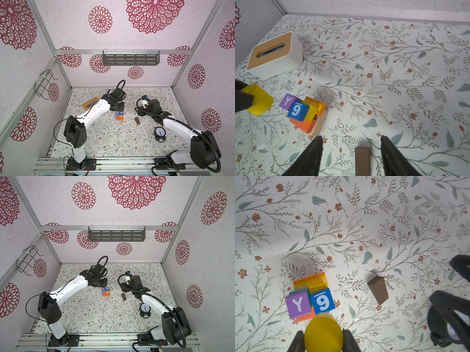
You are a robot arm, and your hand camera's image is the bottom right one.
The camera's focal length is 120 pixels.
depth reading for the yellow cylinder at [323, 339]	8 centimetres.
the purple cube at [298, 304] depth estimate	15 centimetres.
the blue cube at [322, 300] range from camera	16 centimetres.
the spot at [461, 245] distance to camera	41 centimetres.
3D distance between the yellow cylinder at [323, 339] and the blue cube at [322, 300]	8 centimetres.
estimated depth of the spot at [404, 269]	34 centimetres.
